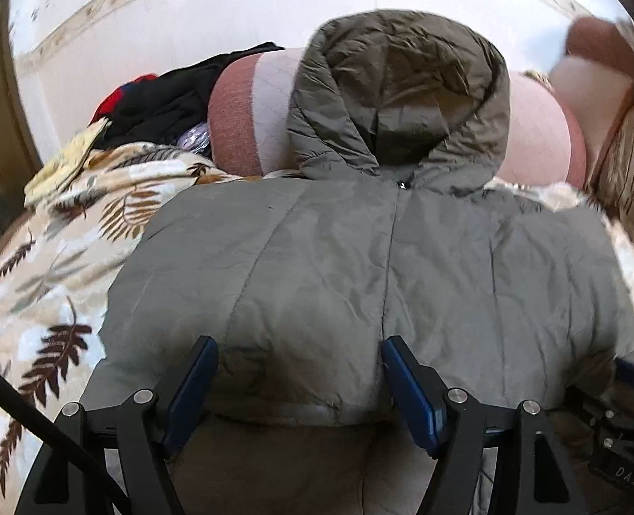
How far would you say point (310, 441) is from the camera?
4.50 inches

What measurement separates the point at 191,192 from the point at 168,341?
0.483 ft

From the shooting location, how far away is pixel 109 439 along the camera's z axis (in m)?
0.05

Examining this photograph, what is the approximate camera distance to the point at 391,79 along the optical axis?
26.4 centimetres

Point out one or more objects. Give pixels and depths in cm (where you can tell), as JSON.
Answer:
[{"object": "black cable", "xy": [11, 403]}, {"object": "hood", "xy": [402, 93], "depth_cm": 27.6}, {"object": "grey-olive puffer jacket", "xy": [348, 259], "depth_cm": 15.2}, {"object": "leaf-print blanket", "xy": [34, 304]}]

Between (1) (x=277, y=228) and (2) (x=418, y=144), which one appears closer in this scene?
(1) (x=277, y=228)

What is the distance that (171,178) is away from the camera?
38.9 centimetres

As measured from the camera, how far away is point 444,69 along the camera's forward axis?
0.769 feet

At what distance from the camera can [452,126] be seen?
28.3cm

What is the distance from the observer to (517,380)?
0.338 feet

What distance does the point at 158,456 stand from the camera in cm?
4.6

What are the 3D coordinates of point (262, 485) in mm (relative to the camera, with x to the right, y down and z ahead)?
(-24, 108, 96)

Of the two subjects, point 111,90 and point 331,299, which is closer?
point 331,299

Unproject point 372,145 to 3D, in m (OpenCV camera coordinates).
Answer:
(0.071, -0.142, 0.324)

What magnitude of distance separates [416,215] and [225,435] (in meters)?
0.18

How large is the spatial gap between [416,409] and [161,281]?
0.16 m

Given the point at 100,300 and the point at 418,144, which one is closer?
the point at 100,300

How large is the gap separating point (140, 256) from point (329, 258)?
0.463 feet
